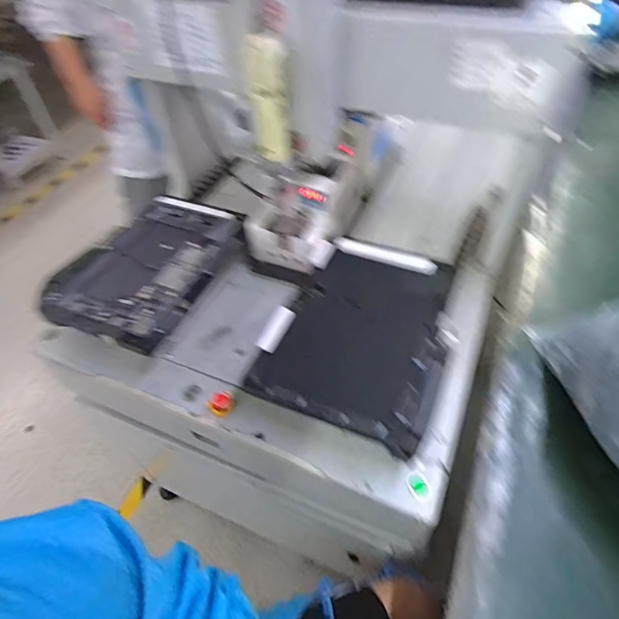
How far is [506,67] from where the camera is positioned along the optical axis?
0.491 metres

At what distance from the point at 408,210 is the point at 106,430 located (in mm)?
1065

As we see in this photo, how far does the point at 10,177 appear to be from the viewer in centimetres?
196.2

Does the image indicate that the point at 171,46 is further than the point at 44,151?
No

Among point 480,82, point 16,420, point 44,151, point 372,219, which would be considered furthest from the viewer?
point 44,151

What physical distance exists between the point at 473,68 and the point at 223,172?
51.7 centimetres

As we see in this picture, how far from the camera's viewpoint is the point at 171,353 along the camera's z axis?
0.647 m

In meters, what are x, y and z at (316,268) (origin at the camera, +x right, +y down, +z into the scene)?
(0.011, -0.060, 0.634)

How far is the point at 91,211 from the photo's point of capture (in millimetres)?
1658

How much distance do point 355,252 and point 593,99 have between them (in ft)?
2.694

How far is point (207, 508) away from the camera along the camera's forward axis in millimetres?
1093

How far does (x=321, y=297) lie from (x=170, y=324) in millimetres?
210

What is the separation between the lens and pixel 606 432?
1.382 feet

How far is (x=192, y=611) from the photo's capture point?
35.2cm

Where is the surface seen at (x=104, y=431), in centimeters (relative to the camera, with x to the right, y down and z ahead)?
(-60.9, 36.2, 127.2)

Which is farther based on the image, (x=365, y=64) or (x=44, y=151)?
(x=44, y=151)

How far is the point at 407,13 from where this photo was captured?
0.506 m

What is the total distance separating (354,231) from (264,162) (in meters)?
0.249

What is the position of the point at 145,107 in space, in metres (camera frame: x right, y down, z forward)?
(-0.354, -0.436, 0.925)

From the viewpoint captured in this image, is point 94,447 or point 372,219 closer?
point 372,219

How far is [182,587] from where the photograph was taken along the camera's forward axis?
14.27 inches

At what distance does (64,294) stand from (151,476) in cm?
71.3

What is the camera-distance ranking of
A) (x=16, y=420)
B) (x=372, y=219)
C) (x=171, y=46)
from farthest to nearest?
(x=16, y=420)
(x=372, y=219)
(x=171, y=46)
